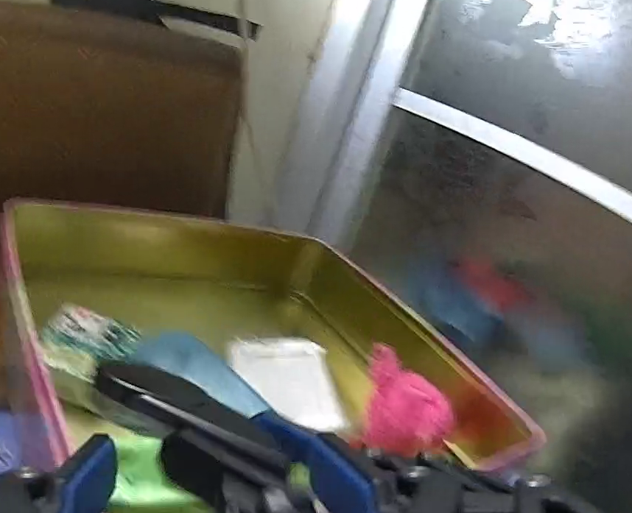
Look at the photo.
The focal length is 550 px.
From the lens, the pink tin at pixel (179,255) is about 18 inches away.
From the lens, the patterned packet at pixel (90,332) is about 13 inches away.
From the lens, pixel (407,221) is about 24 inches away.
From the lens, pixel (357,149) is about 25 inches away.
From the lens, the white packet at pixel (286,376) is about 14 inches away.
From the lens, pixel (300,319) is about 20 inches away.
